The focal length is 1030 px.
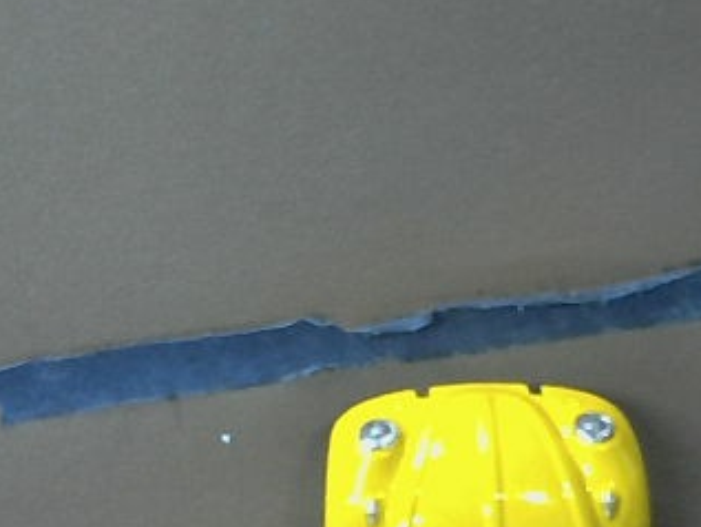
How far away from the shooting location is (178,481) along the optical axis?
168 millimetres

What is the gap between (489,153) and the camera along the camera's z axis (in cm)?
16.2

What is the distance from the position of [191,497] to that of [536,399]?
0.06 m

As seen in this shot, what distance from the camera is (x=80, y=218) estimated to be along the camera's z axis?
0.16m

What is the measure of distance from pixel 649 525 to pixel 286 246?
69 millimetres

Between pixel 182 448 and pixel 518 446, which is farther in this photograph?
pixel 182 448

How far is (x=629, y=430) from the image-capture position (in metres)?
0.15

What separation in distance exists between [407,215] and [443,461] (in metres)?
0.04

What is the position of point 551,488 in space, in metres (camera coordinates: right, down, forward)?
(0.028, 0.031, 0.143)

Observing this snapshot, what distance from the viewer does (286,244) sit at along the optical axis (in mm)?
164

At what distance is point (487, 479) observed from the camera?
0.14 m

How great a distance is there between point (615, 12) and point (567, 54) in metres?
0.01

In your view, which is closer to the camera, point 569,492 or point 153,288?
point 569,492

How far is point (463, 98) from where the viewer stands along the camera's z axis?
0.530 feet

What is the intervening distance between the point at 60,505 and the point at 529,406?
7.6cm

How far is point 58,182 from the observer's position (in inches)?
6.46

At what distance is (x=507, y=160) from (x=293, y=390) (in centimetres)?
5.0

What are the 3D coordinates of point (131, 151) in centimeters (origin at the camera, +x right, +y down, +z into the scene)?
(-3.4, -1.8, 16.3)

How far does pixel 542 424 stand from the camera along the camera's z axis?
0.488ft

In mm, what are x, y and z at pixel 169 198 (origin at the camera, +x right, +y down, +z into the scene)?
(-28, -10, 164)
